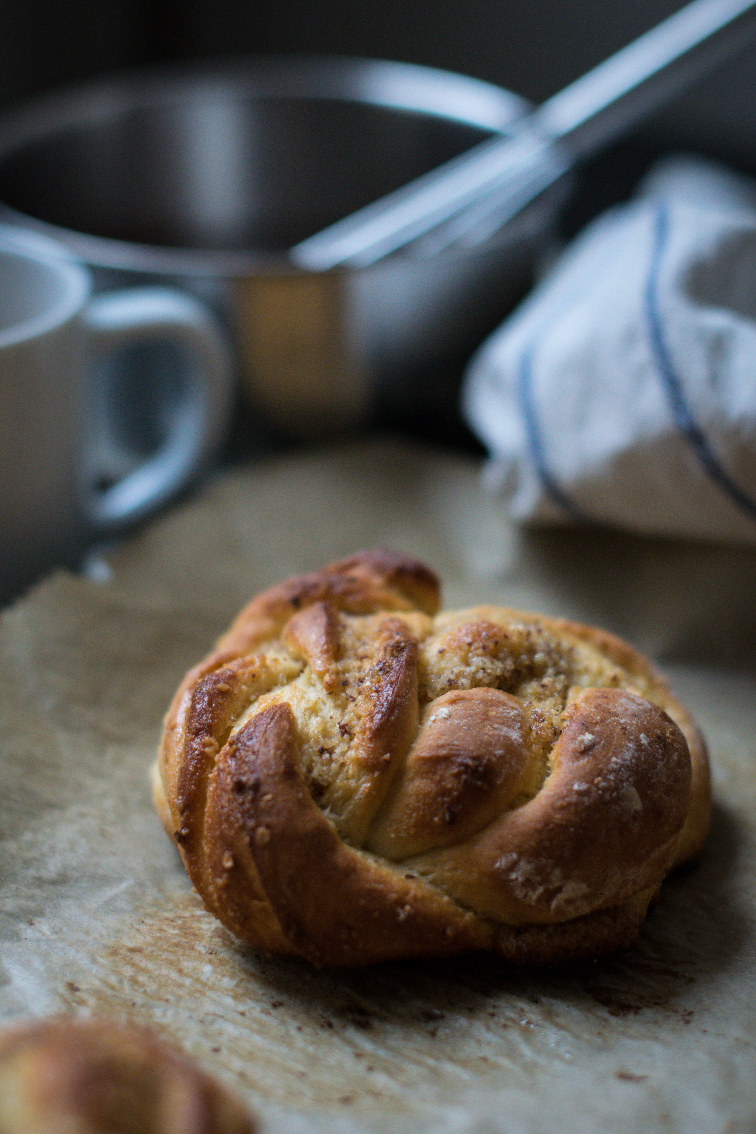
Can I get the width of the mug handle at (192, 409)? 3.8 centimeters
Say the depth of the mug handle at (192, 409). 43.5 centimeters
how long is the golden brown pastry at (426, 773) 10.8 centimeters
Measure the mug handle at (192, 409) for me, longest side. 5.9 centimeters
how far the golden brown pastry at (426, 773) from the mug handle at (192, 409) 15.8 centimeters
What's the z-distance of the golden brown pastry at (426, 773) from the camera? 31.4 centimeters
